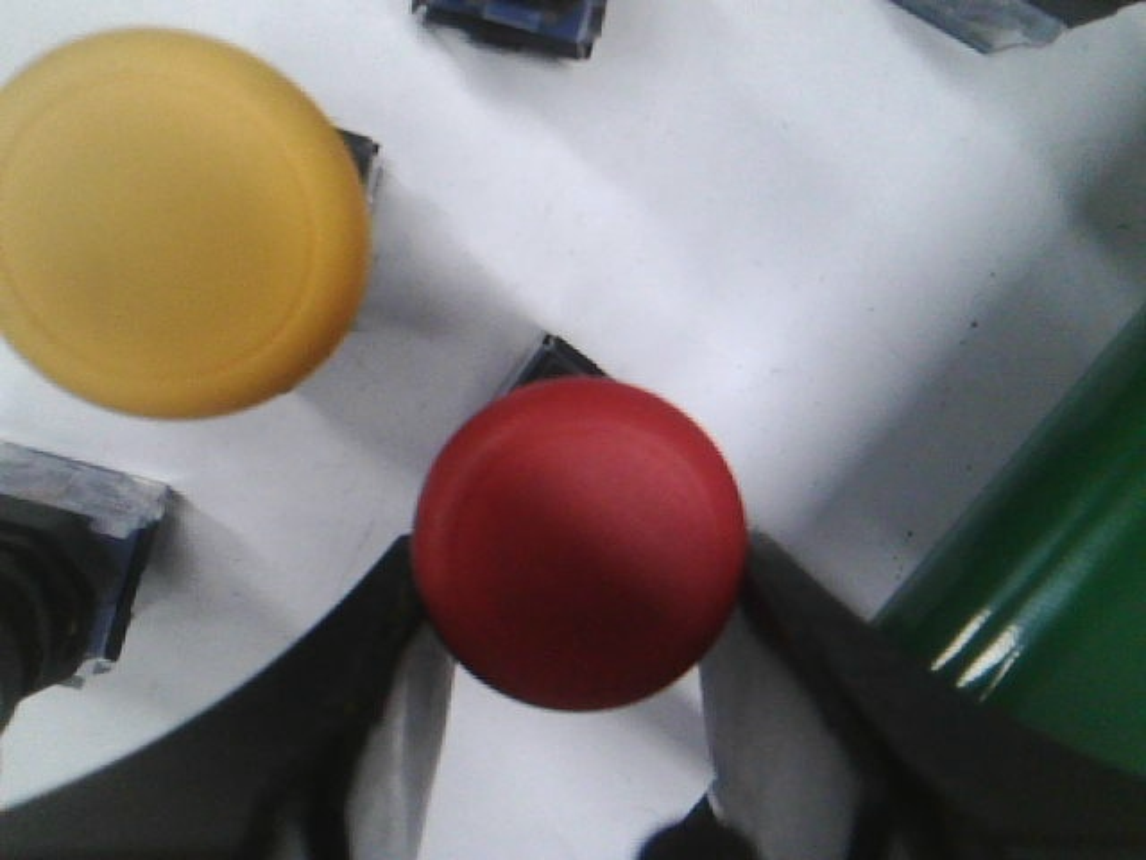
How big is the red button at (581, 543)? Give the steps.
Real size: about 3.9 cm
Edge pixels: (414, 543), (745, 543)
Size in the image = 745 - 414 = 331 px
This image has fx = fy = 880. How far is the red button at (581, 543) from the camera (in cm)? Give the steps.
Depth = focal length * real size / size in the image = 880 * 3.9 / 331 = 10.4 cm
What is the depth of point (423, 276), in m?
0.165
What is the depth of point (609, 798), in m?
0.191
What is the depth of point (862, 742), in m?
0.075
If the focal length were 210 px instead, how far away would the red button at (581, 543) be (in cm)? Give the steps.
Depth = focal length * real size / size in the image = 210 * 3.9 / 331 = 2.5 cm
